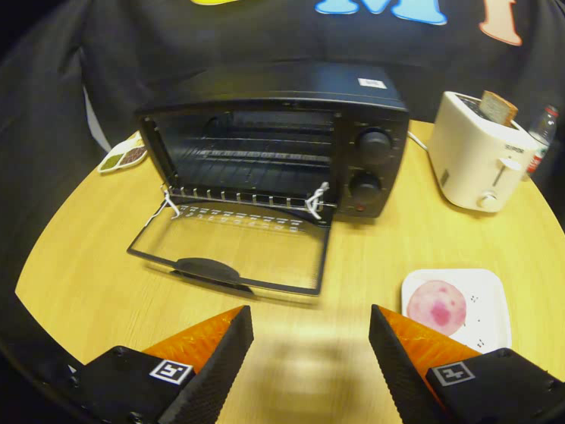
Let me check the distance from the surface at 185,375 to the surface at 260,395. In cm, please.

20.0 centimetres

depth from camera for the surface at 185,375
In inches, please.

2.6 inches

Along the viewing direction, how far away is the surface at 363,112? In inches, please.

8.6 inches

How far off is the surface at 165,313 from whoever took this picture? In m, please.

0.277 metres

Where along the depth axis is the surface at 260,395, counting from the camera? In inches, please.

7.6 inches

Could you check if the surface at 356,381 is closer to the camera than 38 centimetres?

yes

